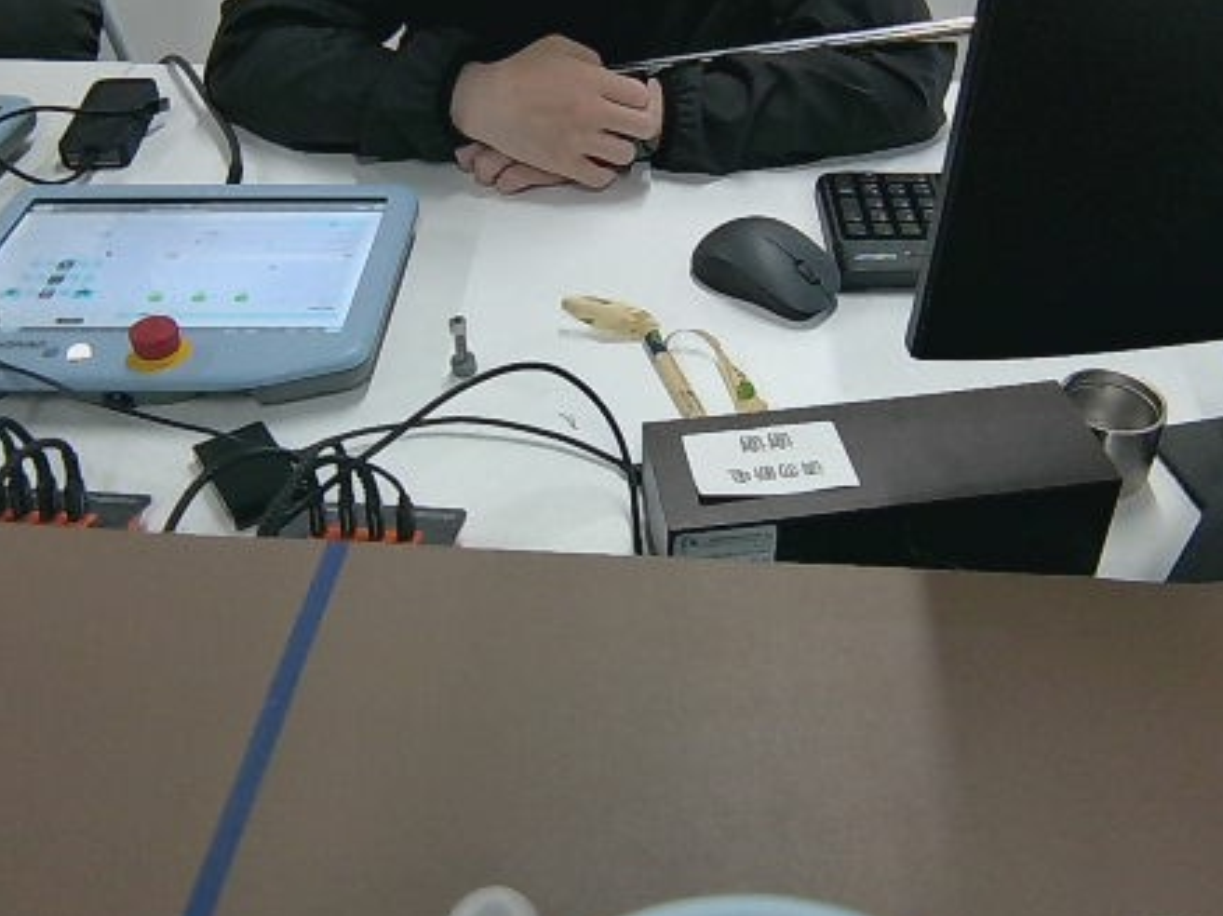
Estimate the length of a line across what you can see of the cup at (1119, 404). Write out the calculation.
Real size ≈ 5.6 cm
Endpoints: (1100, 370), (1152, 463)
Size in pixels = √((1152 - 1100)² + (463 - 370)²) = 107 px
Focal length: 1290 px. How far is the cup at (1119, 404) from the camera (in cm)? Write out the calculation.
Depth = focal length · real size / size in pixels = 1290 · 5.6 / 107 = 67.5 cm
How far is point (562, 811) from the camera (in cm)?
44.7
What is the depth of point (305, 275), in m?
0.852
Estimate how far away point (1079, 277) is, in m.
0.576
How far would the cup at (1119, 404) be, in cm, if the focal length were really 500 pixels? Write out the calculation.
Depth = focal length · real size / size in pixels = 500 · 5.6 / 107 = 26.2 cm
